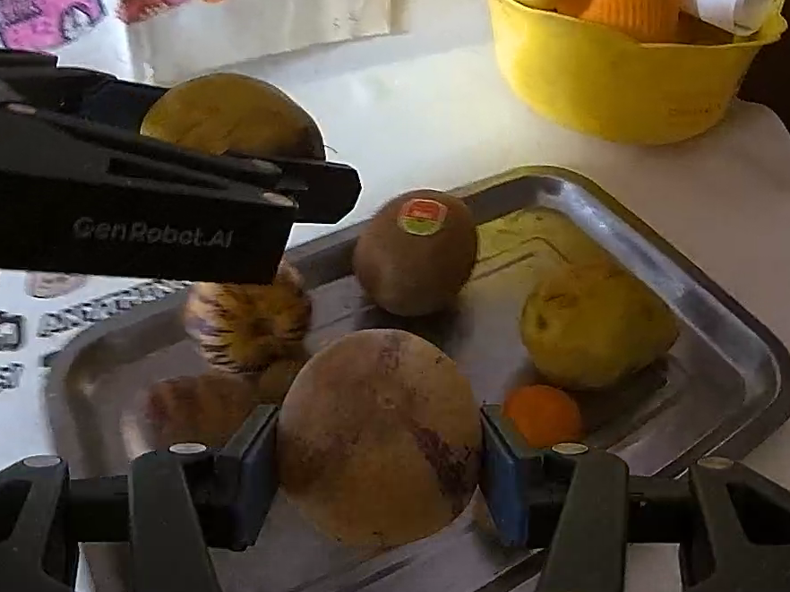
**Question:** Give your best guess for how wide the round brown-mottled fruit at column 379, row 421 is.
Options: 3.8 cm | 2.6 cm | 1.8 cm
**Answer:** 3.8 cm

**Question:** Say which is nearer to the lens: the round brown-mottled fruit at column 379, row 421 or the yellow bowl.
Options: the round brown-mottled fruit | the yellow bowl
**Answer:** the round brown-mottled fruit

